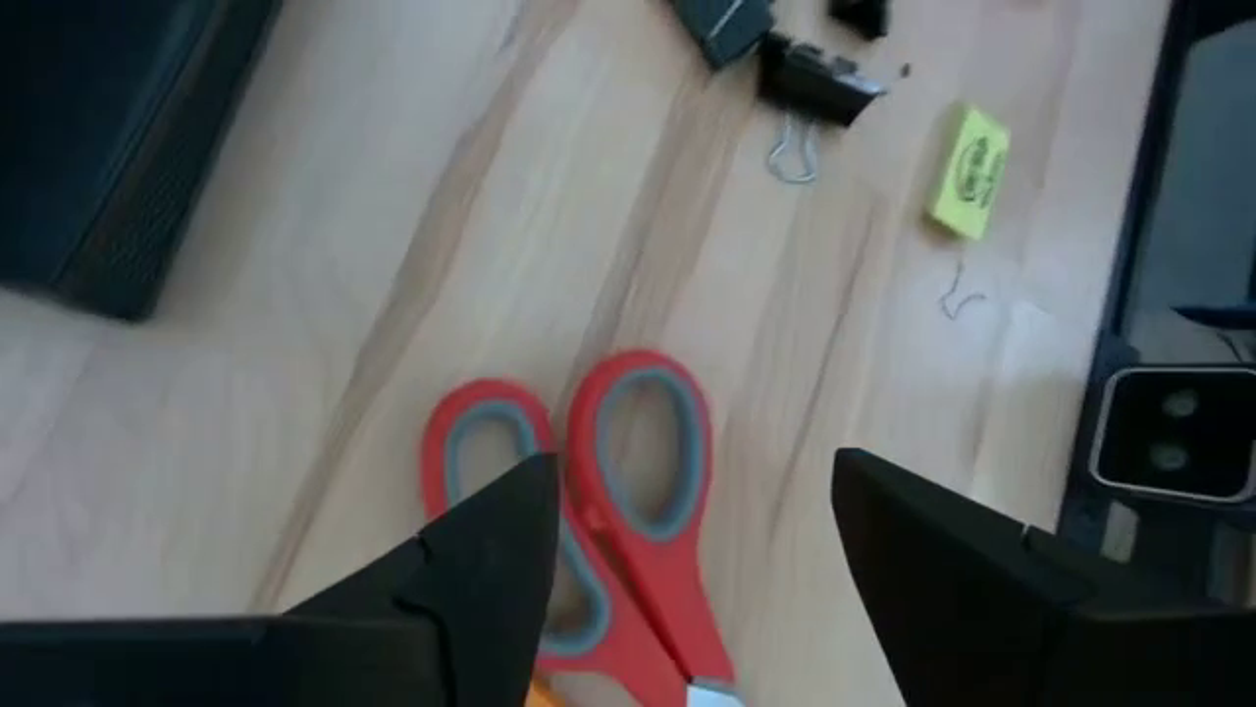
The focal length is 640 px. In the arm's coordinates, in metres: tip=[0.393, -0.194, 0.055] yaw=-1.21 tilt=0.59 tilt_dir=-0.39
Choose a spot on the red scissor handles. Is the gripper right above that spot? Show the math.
Red scissor handles: at (587, 489)
Spot straight below the gripper: (583, 450)
Offset right in the picture ≈ 0.001 m
Offset up in the picture ≈ -0.009 m
Picture right, in the arm's axes = (cos(yaw), sin(yaw)) = (cos(-1.21), sin(-1.21)) = (0.353, -0.936)
Picture up, in the arm's axes = (-sin(yaw), cos(yaw)) = (0.936, 0.353)
Move = offset right × picture right + offset up × picture up = 0.001 × (0.353, -0.936) + (-0.009) × (0.936, 0.353) = (-0.008, -0.004) m
New position = tip + move = (0.393, -0.194) + (-0.008, -0.004) = (0.385, -0.198) m
Length of the move = √((-0.008)² + (-0.004)²) = 0.009 m
Lined up (within 0.02 m)? 0.009 < 0.02, so yes
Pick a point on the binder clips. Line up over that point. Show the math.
Binder clips: at (815, 79)
Spot straight below the gripper: (583, 450)
Offset right in the picture ≈ 0.074 m
Offset up in the picture ≈ 0.111 m
Picture right, in the arm's axes = (cos(yaw), sin(yaw)) = (cos(-1.21), sin(-1.21)) = (0.353, -0.936)
Picture up, in the arm's axes = (-sin(yaw), cos(yaw)) = (0.936, 0.353)
Move = offset right × picture right + offset up × picture up = 0.074 × (0.353, -0.936) + 0.111 × (0.936, 0.353) = (0.130, -0.030) m
New position = tip + move = (0.393, -0.194) + (0.130, -0.030) = (0.523, -0.224) m
Length of the move = √(0.130² + (-0.030)²) = 0.133 m
Lined up already (within 0.02 m)? 0.133 ≥ 0.02, so no
